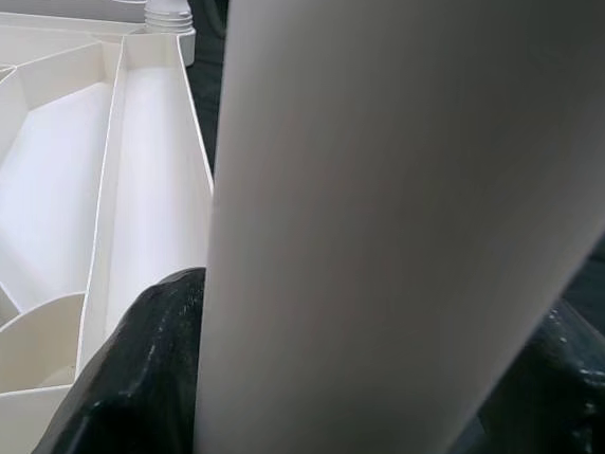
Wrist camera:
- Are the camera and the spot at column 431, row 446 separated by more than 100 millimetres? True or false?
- False
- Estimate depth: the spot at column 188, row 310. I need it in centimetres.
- 6.6 centimetres
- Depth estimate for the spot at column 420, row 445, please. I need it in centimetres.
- 6.1 centimetres
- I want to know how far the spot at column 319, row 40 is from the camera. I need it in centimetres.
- 5.3 centimetres
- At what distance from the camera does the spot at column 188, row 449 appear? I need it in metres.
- 0.061 metres
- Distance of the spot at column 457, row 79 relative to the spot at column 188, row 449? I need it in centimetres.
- 6.2 centimetres
